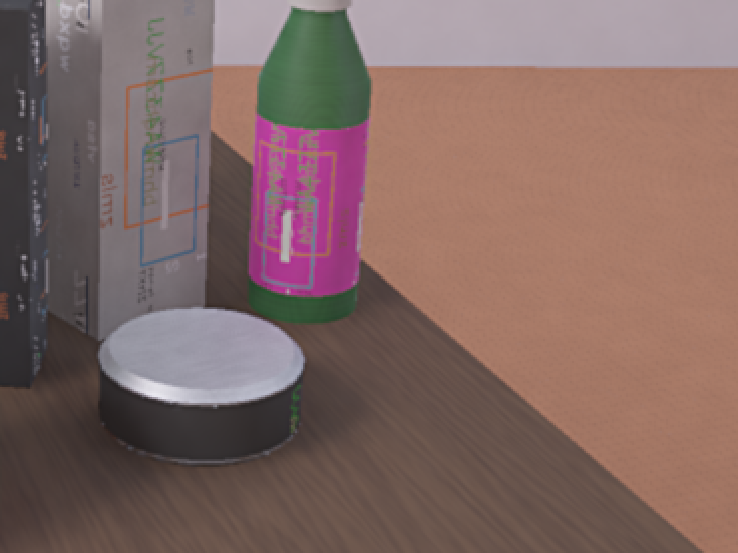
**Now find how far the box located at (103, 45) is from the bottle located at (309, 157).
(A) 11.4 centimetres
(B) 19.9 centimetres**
A

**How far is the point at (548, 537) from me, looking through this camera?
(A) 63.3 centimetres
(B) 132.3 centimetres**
A

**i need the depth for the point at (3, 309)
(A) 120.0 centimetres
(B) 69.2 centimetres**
B

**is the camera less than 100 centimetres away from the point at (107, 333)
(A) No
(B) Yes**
B

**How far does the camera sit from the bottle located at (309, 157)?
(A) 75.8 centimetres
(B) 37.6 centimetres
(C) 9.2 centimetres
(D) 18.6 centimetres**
A

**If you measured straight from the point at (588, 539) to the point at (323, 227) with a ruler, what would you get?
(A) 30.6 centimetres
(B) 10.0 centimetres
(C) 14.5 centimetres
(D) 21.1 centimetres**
D

